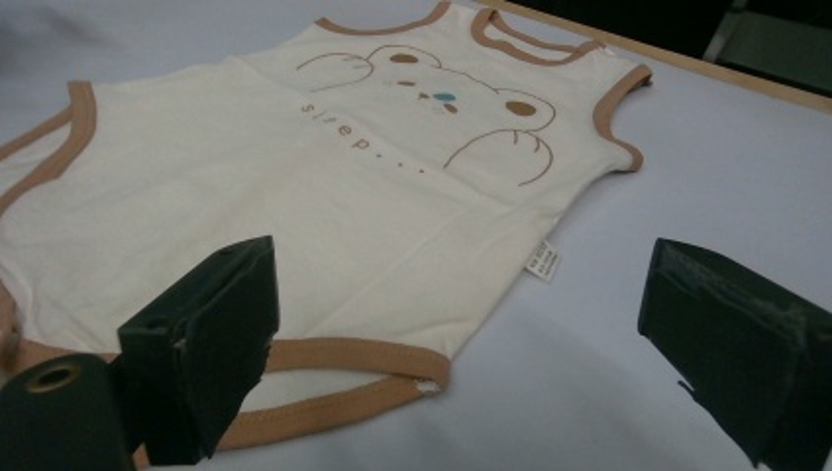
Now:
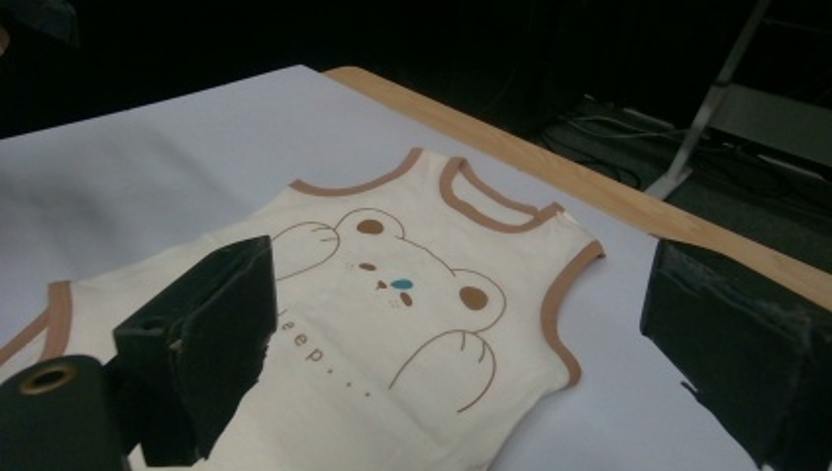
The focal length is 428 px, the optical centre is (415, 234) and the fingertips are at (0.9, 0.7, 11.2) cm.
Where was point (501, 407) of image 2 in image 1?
[564, 181]
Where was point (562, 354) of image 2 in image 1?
[620, 143]
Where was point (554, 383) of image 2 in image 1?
[617, 161]
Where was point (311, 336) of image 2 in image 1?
[355, 128]
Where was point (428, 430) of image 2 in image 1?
[491, 196]
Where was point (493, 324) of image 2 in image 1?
[545, 126]
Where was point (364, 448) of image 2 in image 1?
[424, 207]
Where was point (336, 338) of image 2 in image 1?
[382, 132]
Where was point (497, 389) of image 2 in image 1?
[558, 169]
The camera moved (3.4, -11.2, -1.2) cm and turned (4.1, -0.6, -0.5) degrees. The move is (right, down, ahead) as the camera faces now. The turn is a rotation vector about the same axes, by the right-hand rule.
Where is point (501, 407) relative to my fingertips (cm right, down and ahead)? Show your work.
Match in image 1: (564, 181)
Lens distortion: small
Without the rotation = (564, 181) rotated by (-4.1, 0.6, 0.5) degrees = (568, 213)
Disparity in y = 213 - 407 = -194 px
Pixels from centre = 213 - 234 = -21 px
Depth = (focal length * move down - pixels from centre * move ahead) / disparity = (428 * (-11.2) - (-21) * (-1.2)) / (-194) = (-4793.6 - 25.2) / (-194) = -4818.8 / (-194) = 24.8 cm
Right of the camera = (x - centre x) * depth / focal length = (501 - 415) * 24.8 / 428 = 5.0 cm
Down from the camera = (y - centre y) * depth / focal length = (407 - 234) * 24.8 / 428 = 10.0 cm
From the fingertips = (right, down, depth) - fingertips = (5.0, 10.0, 24.8) - (0.9, 0.7, 11.2) = (4.1, 9.3, 13.6) cm
Between the fingers? no
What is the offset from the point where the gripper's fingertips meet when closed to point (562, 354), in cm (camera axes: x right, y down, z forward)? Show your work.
Match in image 1: (620, 143)
Lens distortion: small
Without the rotation = (620, 143) rotated by (-4.1, 0.6, 0.5) degrees = (624, 176)
Disparity in y = 176 - 354 = -178 px
Pixels from centre = 176 - 234 = -58 px
Depth = (focal length * move down - pixels from centre * move ahead) / disparity = (428 * (-11.2) - (-58) * (-1.2)) / (-178) = (-4793.6 - 69.6) / (-178) = -4863.2 / (-178) = 27.3 cm
Right of the camera = (x - centre x) * depth / focal length = (562 - 415) * 27.3 / 428 = 9.4 cm
Down from the camera = (y - centre y) * depth / focal length = (354 - 234) * 27.3 / 428 = 7.7 cm
From the fingertips = (right, down, depth) - fingertips = (9.4, 7.7, 27.3) - (0.9, 0.7, 11.2) = (8.5, 7.0, 16.1) cm
Between the fingers? no
